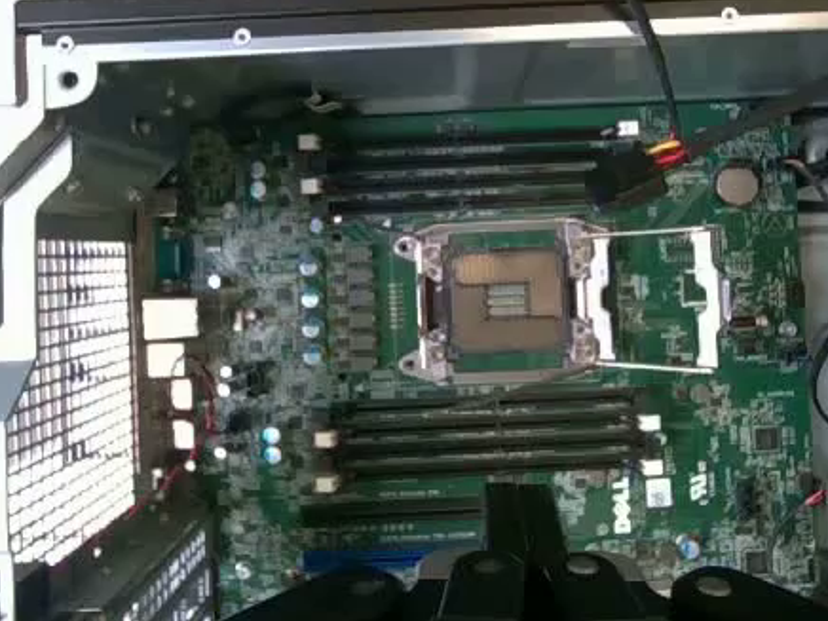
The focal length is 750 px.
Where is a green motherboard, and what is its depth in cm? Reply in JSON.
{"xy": [394, 272], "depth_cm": 36.0}
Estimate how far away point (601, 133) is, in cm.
35.9
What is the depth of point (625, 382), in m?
0.357
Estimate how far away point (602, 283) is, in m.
0.350
